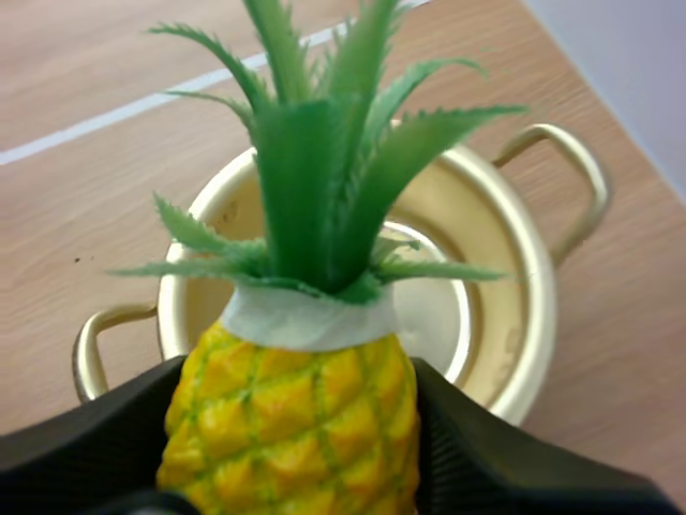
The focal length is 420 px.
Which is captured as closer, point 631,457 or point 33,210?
point 631,457

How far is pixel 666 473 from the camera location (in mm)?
196

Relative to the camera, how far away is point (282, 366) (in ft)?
0.256

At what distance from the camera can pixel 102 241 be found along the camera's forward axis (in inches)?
10.80

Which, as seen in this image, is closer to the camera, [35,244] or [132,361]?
[132,361]

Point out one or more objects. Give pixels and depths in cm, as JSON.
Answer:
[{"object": "pineapple", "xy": [295, 430], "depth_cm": 7.5}]

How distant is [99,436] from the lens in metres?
0.076

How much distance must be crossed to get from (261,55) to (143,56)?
0.098 metres

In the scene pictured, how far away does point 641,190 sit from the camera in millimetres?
247

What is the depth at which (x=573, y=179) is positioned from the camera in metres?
0.254

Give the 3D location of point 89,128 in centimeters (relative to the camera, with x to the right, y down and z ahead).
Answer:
(-19.2, -10.0, 30.9)

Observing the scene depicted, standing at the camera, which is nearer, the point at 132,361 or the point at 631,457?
the point at 631,457

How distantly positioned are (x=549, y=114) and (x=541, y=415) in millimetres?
190

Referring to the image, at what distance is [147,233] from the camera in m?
0.273

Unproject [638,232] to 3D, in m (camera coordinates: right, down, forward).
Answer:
(0.170, -0.017, 0.239)

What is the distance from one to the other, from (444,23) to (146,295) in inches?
11.29

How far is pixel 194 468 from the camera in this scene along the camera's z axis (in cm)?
7.9

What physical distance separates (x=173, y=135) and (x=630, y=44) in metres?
0.300
